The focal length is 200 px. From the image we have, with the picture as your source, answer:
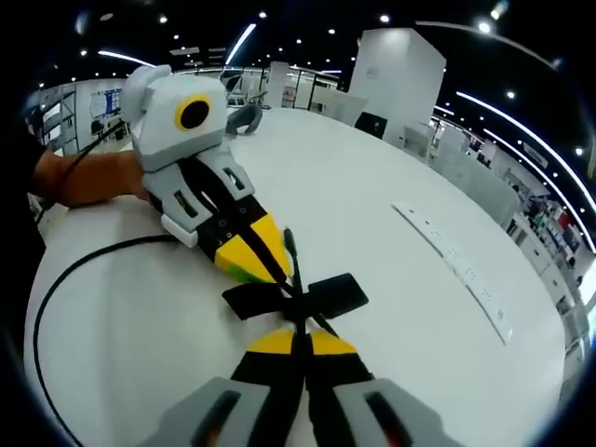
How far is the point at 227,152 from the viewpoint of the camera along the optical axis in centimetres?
15.6

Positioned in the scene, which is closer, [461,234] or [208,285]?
[208,285]

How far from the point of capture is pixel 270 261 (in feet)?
0.461

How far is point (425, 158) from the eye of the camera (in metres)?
1.858

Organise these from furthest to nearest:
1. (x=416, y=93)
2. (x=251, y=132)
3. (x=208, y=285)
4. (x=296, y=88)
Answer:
(x=296, y=88), (x=416, y=93), (x=251, y=132), (x=208, y=285)

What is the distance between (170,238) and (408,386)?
9.58 inches

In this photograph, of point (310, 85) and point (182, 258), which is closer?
point (182, 258)

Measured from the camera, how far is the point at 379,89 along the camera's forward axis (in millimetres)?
1979

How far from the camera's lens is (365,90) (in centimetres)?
218.2

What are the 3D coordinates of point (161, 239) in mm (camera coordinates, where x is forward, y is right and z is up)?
(158, -138, -4)

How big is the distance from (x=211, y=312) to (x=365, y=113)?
2712 mm

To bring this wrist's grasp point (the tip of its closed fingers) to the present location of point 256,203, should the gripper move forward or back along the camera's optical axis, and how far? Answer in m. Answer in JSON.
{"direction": "forward", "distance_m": 0.024}

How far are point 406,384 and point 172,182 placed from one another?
0.233m

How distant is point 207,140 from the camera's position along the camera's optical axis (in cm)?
13.0

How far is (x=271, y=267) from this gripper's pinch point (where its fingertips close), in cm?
4.7

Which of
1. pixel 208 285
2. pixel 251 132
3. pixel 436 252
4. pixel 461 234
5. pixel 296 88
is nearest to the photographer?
pixel 208 285

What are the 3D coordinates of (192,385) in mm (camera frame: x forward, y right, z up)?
(80, -67, -92)

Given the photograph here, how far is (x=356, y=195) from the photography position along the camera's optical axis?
11.86 inches

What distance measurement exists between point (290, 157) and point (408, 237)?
273 mm

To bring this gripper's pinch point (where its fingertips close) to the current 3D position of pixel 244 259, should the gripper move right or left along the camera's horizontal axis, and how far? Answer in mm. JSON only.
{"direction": "left", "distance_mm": 49}

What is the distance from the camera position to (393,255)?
0.205 meters

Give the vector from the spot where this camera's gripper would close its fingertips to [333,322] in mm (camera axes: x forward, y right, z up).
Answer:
(7, 14, -10)

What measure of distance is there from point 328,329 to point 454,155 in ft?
3.311

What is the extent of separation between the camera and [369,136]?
0.913m

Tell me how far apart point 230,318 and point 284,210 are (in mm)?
144

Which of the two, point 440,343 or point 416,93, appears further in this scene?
point 416,93

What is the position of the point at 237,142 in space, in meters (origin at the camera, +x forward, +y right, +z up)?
(0.416, -0.151, 0.225)
